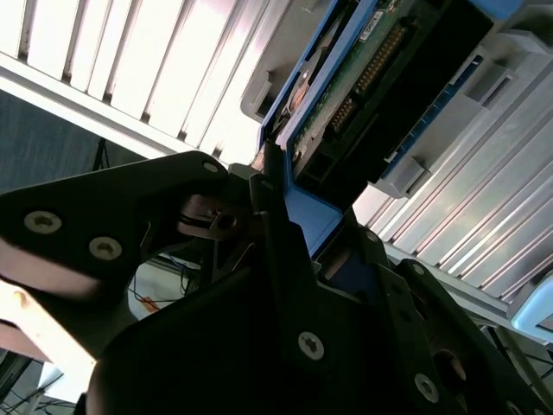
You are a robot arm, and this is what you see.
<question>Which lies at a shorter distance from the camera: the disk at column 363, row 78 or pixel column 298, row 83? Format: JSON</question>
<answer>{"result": "disk at column 363, row 78"}</answer>
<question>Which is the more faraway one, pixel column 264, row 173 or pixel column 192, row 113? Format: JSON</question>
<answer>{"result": "pixel column 192, row 113"}</answer>
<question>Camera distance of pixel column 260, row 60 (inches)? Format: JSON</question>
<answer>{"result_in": 12.5}</answer>
